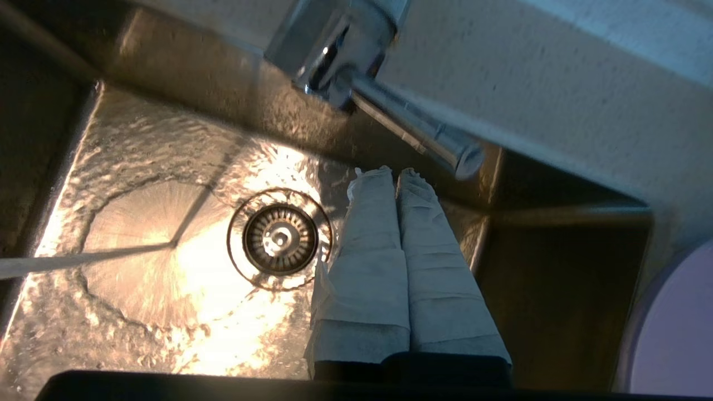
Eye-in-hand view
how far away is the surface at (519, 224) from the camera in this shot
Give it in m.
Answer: 0.400 metres
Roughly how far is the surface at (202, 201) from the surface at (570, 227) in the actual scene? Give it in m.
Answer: 0.380 metres
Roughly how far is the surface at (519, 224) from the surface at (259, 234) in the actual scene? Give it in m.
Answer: 0.294 metres
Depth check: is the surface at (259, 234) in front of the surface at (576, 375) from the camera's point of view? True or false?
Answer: False
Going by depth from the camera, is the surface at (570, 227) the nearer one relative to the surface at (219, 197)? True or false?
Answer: True
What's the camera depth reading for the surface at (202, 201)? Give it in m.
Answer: 0.406 metres
